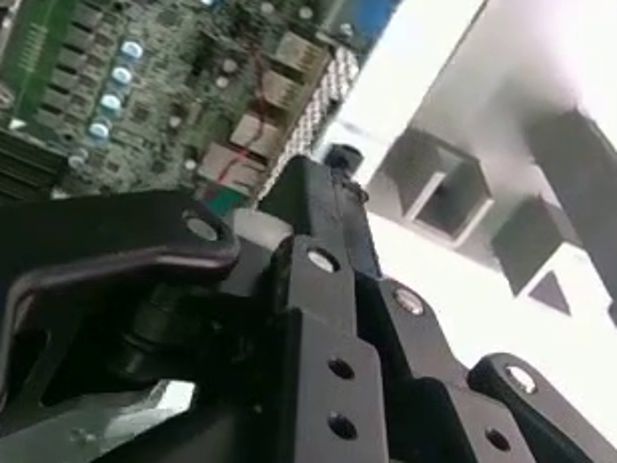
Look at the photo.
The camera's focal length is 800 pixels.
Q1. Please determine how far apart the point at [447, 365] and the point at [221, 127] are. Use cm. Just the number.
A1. 25.2

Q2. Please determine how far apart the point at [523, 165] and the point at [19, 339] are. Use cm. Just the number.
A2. 33.1

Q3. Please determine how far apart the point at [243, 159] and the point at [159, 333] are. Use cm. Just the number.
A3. 23.5

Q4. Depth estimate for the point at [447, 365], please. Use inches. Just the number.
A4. 4.5

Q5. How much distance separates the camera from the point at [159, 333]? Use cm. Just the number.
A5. 10.5

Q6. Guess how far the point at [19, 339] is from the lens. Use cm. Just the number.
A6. 8.9

